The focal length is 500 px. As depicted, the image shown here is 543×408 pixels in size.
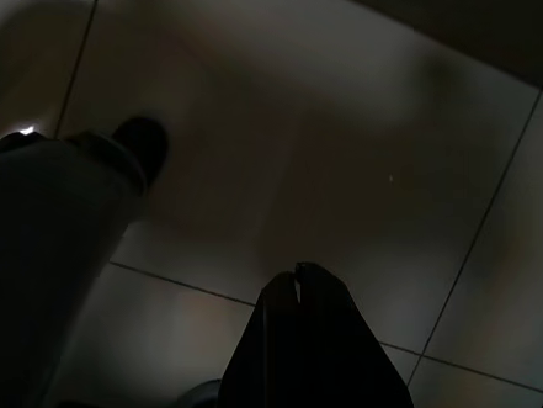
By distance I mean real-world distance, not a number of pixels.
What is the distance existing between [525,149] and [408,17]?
0.821 feet

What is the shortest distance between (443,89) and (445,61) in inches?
1.32

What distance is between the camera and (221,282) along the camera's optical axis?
0.629 metres

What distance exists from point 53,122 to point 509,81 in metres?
0.550

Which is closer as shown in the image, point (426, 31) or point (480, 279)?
point (426, 31)

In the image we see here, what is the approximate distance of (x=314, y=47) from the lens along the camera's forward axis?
0.582 m

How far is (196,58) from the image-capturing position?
568 millimetres

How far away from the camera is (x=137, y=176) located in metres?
0.280

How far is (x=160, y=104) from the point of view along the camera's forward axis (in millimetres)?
574

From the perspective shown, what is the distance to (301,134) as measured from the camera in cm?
60.4

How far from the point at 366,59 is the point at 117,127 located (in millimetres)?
303

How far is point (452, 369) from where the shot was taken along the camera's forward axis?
715 millimetres

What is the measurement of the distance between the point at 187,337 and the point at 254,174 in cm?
22.7

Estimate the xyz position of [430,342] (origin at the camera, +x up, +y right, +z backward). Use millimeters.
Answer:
(-192, 221, -699)

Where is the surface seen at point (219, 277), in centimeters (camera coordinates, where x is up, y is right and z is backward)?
(-9.2, -6.6, -62.7)

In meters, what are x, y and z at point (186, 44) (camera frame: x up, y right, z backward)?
(0.181, -0.097, -0.563)

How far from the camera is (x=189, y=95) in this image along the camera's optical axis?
576mm

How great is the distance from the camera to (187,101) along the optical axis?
1.894 feet

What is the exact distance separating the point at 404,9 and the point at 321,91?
0.128 meters
